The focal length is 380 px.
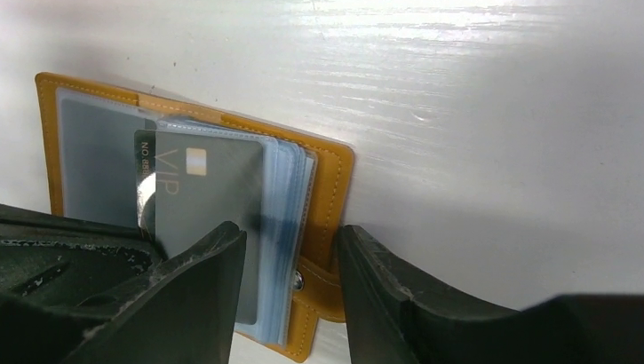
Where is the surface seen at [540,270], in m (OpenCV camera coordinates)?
(0.071, 0.029, 0.128)

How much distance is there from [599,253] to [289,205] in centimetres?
10.2

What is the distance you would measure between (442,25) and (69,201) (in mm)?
202

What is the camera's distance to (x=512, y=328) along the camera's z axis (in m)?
0.042

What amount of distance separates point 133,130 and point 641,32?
0.182 metres

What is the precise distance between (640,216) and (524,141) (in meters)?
0.037

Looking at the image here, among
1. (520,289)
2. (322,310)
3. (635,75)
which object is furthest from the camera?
(322,310)

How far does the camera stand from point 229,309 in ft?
0.400

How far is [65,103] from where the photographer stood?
186 millimetres

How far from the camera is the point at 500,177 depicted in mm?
126

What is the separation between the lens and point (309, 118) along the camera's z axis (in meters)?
0.146

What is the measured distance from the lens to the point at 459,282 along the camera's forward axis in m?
0.140

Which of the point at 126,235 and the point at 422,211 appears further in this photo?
the point at 126,235

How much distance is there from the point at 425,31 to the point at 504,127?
0.127 feet

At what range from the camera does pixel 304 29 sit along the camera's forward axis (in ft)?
0.453

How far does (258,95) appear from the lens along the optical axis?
15.2 centimetres

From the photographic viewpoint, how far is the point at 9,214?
0.472ft

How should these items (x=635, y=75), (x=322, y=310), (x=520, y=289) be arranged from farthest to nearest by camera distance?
1. (x=322, y=310)
2. (x=520, y=289)
3. (x=635, y=75)

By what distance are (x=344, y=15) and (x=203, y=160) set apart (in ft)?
0.248

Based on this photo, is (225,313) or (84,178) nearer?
(225,313)

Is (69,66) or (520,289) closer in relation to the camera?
(520,289)

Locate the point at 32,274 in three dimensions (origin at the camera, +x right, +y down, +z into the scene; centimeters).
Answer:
(-11.1, 3.6, 13.8)

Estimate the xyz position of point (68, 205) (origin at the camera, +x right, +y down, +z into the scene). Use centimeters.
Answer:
(-14.0, 1.3, 20.2)
